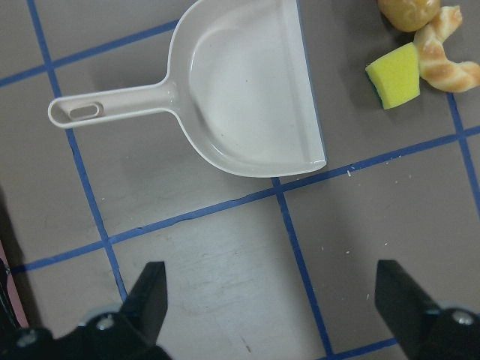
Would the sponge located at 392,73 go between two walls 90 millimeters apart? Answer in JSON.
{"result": true}
